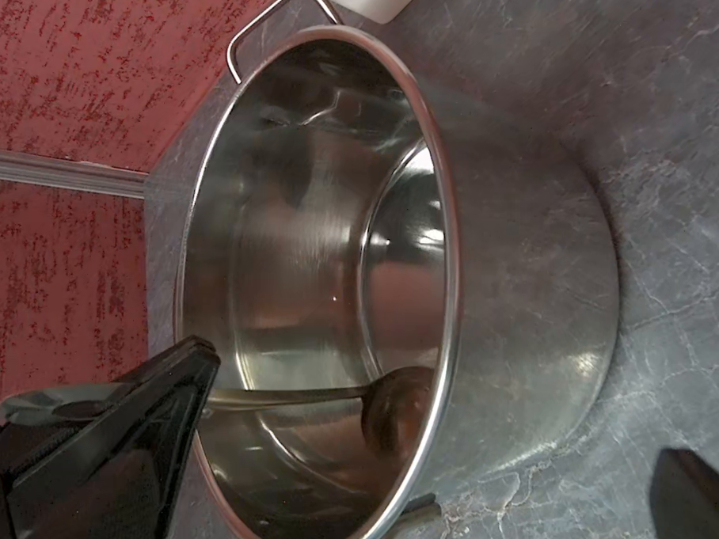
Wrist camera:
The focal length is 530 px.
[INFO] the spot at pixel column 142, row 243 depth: 39.7 inches
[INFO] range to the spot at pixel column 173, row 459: 9.7 inches
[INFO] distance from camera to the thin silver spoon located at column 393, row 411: 16.8 inches
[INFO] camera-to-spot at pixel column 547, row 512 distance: 14.1 inches
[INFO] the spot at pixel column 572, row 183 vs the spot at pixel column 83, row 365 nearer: the spot at pixel column 572, row 183
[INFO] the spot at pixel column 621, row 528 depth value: 12.6 inches
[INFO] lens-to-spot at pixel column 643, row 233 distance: 12.2 inches
